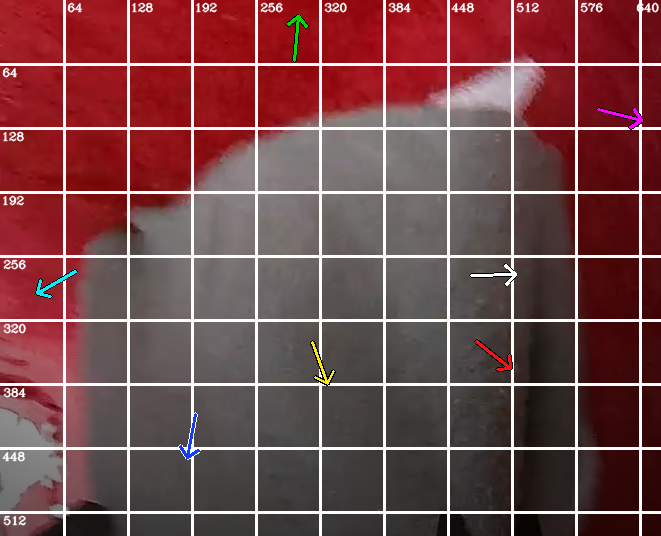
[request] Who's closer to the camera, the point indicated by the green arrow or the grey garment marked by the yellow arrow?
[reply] The grey garment marked by the yellow arrow.
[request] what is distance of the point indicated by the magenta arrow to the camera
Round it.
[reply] 14 centimetres.
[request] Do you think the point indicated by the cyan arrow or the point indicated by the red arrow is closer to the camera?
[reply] The point indicated by the red arrow.
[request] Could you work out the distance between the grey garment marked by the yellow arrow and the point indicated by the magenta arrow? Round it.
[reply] 11 centimetres.
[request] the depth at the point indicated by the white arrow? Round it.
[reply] 12 centimetres.
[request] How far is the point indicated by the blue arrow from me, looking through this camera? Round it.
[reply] 19 centimetres.
